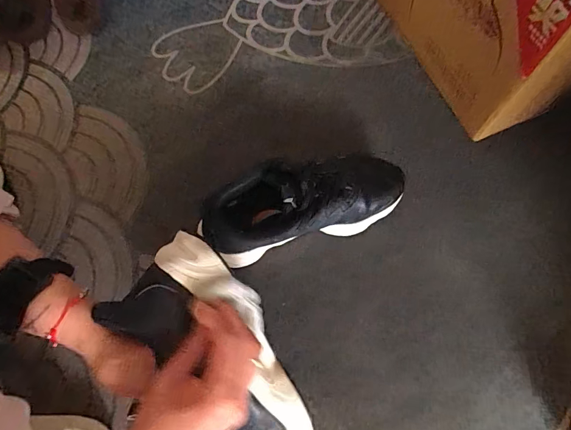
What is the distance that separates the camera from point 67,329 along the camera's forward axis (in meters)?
0.33

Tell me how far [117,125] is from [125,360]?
40.9 centimetres

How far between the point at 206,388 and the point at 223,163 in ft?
1.25

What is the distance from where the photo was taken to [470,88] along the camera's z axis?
0.52m

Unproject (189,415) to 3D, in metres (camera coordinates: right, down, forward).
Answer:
(-0.069, 0.144, 0.273)

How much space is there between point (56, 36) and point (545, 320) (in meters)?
0.89

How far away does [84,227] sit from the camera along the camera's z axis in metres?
0.55

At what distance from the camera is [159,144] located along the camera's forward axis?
1.954ft

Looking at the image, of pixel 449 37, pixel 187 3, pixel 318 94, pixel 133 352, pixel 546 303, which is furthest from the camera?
pixel 187 3

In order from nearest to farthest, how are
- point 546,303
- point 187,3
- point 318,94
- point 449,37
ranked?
point 546,303 → point 449,37 → point 318,94 → point 187,3

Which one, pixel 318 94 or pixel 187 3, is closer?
pixel 318 94

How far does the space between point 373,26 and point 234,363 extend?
602 millimetres

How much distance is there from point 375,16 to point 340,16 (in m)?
0.06

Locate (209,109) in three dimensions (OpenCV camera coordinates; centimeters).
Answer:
(-12.5, -17.5, 61.6)

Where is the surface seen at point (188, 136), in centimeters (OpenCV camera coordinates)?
(-15.6, -12.8, 60.4)

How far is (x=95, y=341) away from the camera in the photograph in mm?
327

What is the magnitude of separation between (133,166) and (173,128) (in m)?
0.09

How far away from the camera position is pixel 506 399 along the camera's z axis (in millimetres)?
439

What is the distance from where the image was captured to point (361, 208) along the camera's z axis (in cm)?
47.1

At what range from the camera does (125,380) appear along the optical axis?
0.31 meters

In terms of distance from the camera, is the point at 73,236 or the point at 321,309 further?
the point at 73,236

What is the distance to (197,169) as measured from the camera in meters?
0.58

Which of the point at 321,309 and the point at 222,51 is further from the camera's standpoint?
the point at 222,51
